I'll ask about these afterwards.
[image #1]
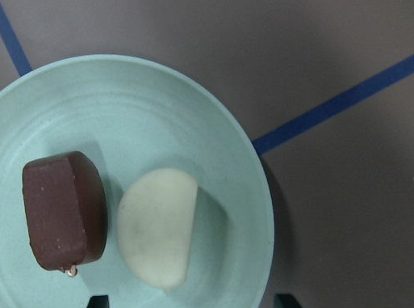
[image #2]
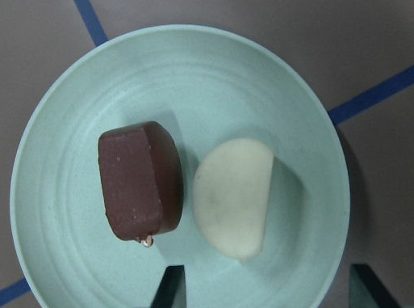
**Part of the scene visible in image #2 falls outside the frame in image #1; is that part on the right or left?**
left

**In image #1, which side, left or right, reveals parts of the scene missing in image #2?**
right

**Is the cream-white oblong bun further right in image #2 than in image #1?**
yes

